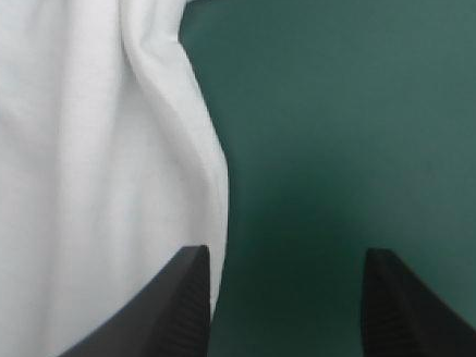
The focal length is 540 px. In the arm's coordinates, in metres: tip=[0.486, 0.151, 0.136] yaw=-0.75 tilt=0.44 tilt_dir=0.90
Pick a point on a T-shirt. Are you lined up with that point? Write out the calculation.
T-shirt: at (78, 161)
Spot straight below the gripper: (288, 258)
Error right in the image ≈ -0.063 m
Error up in the image ≈ 0.028 m
Image right, in the arm's axes = (cos(yaw), sin(yaw)) = (cos(-0.75), sin(-0.75)) = (0.732, -0.682)
Image up, in the arm's axes = (-sin(yaw), cos(yaw)) = (0.682, 0.732)
Move = error right × image right + error up × image up = -0.063 × (0.732, -0.682) + 0.028 × (0.682, 0.732) = (-0.027, 0.063) m
New position = tip + move = (0.486, 0.151) + (-0.027, 0.063) = (0.459, 0.214) m
Distance to move = √((-0.027)² + 0.063²) = 0.069 m
Lined up (within 0.02 m)? 0.069 ≥ 0.02, so no
